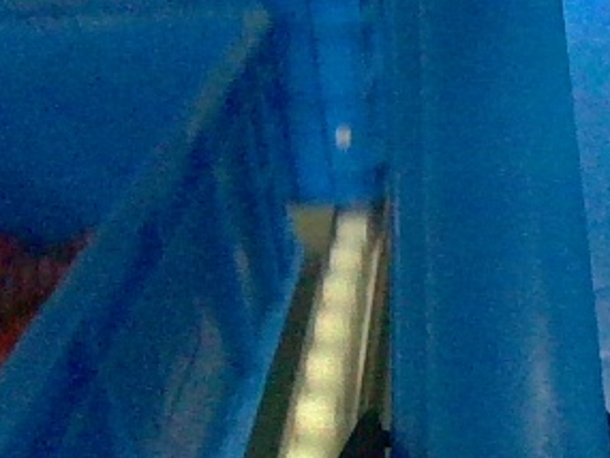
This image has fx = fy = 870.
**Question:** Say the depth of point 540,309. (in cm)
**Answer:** 7.7

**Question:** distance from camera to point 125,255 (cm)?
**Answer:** 30.9

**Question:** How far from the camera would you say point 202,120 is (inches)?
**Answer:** 15.3

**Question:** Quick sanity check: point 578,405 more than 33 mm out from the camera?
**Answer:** Yes.

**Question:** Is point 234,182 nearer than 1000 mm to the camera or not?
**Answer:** Yes.

